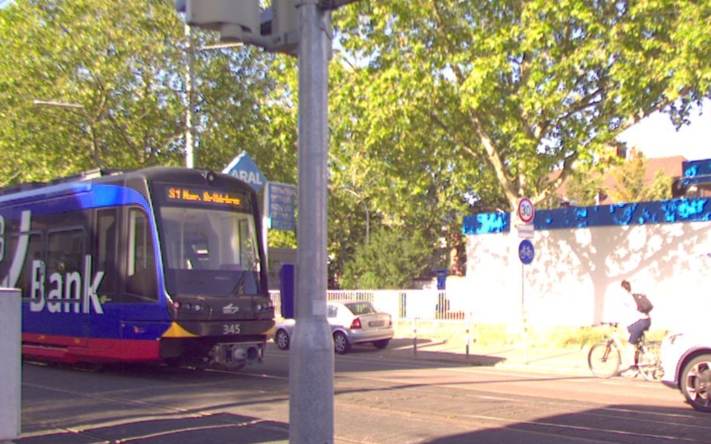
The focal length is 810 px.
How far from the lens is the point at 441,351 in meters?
21.4

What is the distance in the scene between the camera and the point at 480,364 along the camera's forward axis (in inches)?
726

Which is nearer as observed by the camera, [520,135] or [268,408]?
[268,408]

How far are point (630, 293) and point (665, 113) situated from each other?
6.32 m

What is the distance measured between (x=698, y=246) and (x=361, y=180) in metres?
34.7

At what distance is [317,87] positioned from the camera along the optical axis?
2884 millimetres

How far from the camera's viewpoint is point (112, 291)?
43.6ft

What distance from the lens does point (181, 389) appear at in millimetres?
11837

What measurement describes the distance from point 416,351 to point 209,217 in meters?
7.96

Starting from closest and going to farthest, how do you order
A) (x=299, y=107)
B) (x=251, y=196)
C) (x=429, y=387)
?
(x=299, y=107) → (x=429, y=387) → (x=251, y=196)

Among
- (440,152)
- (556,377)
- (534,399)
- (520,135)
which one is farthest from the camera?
(440,152)

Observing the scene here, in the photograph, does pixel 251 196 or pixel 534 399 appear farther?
pixel 251 196

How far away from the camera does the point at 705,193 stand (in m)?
24.5

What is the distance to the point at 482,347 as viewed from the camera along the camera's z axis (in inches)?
861

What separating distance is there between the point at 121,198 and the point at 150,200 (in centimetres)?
78

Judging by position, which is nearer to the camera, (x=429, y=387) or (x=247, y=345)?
(x=429, y=387)

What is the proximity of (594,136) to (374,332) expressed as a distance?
7795mm

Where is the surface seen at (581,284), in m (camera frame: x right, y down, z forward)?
(7.44, 1.97, 25.91)

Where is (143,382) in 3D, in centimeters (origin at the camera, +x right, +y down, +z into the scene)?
(-326, 245, 1287)

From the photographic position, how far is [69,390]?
12.3 meters

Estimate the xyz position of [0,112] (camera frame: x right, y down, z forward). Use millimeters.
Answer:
(-12878, -3803, 31723)

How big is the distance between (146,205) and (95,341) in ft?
7.94

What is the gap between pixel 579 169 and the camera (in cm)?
1899
